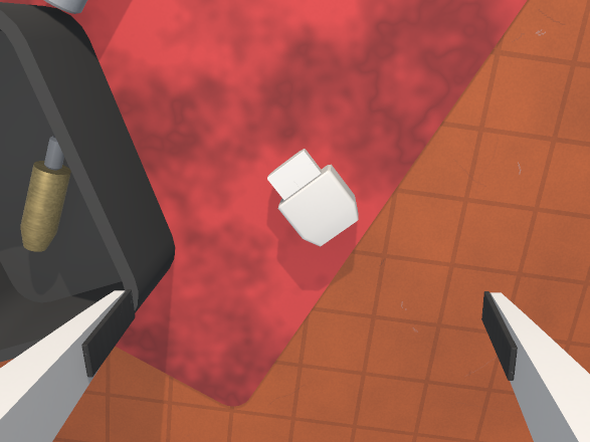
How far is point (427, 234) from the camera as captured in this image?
20.8 cm

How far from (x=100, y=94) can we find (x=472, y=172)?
0.420 feet

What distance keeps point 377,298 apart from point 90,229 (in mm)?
109

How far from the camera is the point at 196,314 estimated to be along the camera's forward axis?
22.6 centimetres

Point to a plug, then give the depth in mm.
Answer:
(314, 198), 195 mm

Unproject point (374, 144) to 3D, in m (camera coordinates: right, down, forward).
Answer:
(0.028, -0.027, 0.199)

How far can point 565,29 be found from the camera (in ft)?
0.597

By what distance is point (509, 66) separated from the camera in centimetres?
18.7

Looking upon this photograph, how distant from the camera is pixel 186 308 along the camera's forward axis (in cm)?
22.6

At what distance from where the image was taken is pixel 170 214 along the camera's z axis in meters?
0.214

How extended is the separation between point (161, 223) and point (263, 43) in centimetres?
7.3

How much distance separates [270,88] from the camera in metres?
0.197

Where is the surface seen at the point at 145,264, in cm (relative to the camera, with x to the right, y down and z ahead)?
(-4.8, 1.4, 18.9)

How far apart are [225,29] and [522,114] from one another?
4.07 inches

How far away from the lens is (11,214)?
0.710ft
